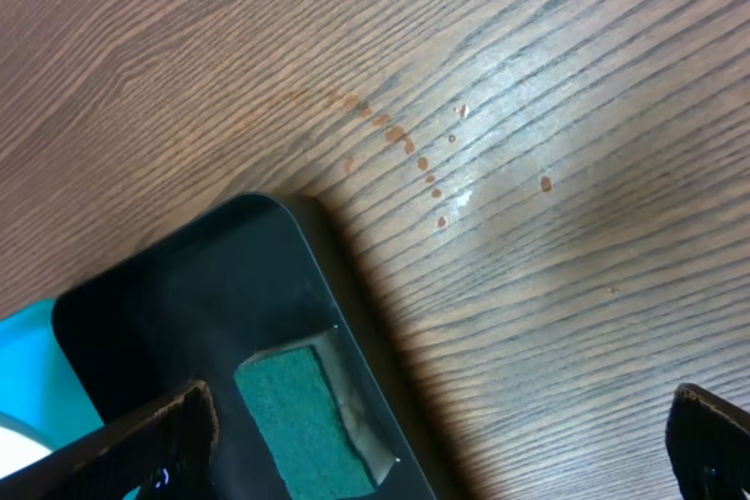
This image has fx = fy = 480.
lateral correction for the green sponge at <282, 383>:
left
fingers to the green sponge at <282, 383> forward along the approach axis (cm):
13
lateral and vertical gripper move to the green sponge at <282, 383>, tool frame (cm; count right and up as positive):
-9, -11
